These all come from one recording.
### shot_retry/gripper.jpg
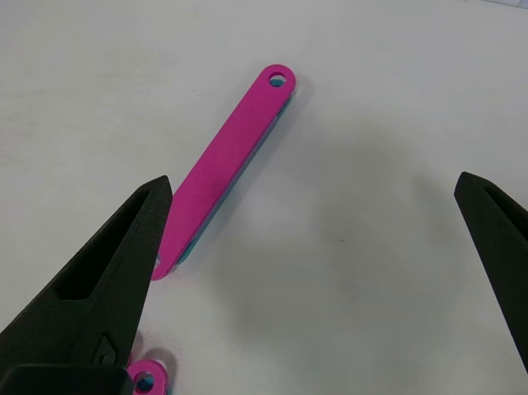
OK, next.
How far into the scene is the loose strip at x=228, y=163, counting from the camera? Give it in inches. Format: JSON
{"value_in": 7.4}

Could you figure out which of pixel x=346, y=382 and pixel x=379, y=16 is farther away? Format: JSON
{"value": "pixel x=379, y=16"}

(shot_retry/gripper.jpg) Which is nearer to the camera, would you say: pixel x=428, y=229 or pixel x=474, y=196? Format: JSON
{"value": "pixel x=474, y=196"}

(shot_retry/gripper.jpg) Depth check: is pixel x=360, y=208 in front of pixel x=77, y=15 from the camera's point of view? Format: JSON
{"value": true}

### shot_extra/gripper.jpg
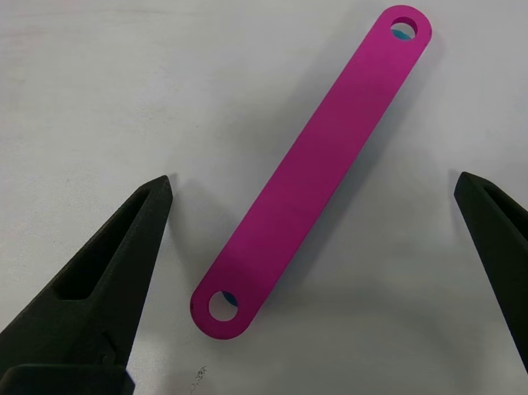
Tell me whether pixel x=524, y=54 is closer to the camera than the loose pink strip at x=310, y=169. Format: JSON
{"value": false}

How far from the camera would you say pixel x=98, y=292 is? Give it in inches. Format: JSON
{"value_in": 3.2}

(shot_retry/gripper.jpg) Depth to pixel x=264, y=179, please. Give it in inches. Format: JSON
{"value_in": 7.8}

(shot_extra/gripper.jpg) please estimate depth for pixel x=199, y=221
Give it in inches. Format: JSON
{"value_in": 5.2}

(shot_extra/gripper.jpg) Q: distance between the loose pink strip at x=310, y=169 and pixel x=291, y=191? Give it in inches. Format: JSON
{"value_in": 0.4}

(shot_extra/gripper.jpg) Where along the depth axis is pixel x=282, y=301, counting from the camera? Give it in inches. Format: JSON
{"value_in": 4.9}

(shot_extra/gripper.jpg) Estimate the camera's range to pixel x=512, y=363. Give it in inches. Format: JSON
{"value_in": 4.7}

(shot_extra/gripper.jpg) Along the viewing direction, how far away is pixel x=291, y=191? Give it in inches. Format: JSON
{"value_in": 4.7}

